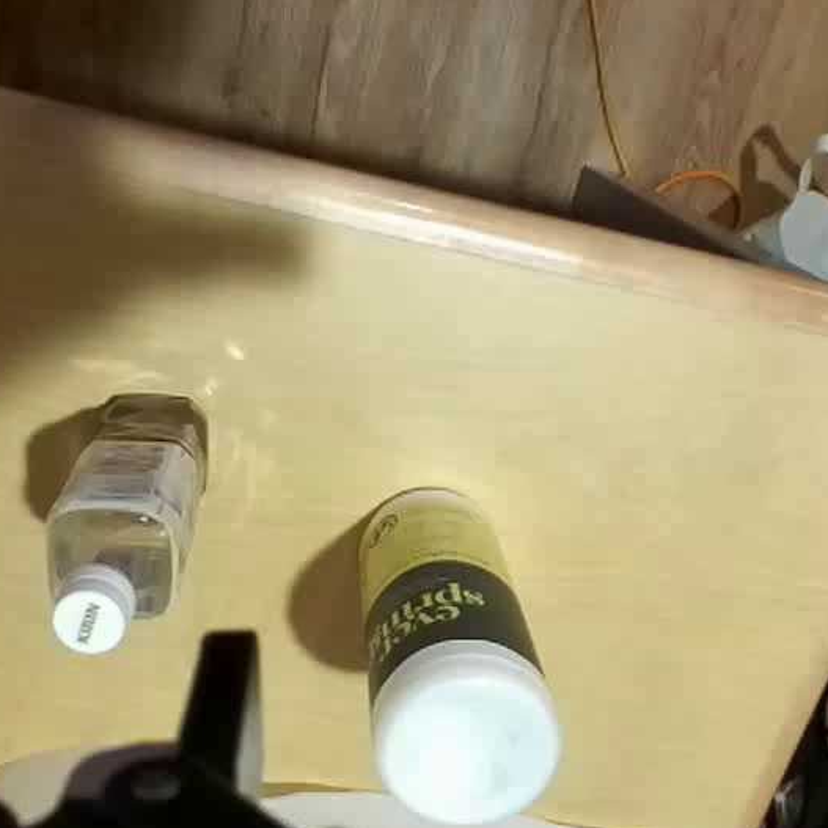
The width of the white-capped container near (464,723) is 79 mm.
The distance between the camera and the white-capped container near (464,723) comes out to 512 mm.
